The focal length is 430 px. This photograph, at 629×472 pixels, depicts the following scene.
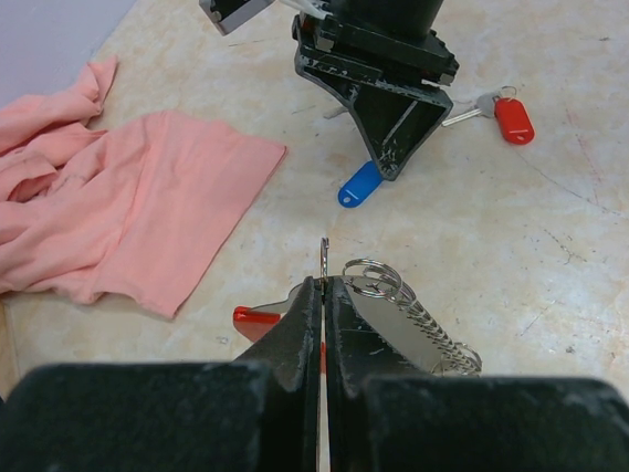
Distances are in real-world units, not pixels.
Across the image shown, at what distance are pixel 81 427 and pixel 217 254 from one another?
0.336 metres

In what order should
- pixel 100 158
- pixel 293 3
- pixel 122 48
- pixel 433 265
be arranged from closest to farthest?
pixel 293 3
pixel 433 265
pixel 100 158
pixel 122 48

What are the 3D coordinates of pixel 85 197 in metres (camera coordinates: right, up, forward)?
(-0.217, 0.037, 0.410)

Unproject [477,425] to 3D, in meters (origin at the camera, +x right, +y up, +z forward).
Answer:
(0.012, -0.014, 0.032)

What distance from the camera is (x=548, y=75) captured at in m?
0.344

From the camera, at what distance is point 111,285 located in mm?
354

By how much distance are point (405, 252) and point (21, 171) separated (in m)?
0.385

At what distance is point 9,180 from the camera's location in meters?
0.423

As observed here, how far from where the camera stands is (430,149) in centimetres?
34.6

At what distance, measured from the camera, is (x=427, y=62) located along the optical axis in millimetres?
247

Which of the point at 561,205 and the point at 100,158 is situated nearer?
the point at 561,205

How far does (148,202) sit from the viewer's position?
0.400m

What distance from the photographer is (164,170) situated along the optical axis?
0.420 meters

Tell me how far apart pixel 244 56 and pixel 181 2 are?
197mm

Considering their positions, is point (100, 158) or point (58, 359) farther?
point (100, 158)

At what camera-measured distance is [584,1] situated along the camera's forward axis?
371mm

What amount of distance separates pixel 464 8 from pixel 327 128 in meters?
0.184

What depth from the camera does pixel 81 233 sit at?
0.398m

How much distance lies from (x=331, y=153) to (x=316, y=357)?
0.305 m

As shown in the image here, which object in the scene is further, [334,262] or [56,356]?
[56,356]

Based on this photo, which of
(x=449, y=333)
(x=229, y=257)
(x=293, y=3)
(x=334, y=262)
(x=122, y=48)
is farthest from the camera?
(x=122, y=48)

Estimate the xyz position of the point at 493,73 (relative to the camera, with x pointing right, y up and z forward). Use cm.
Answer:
(15.3, 13.9, 36.3)

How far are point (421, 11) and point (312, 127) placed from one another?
176 millimetres
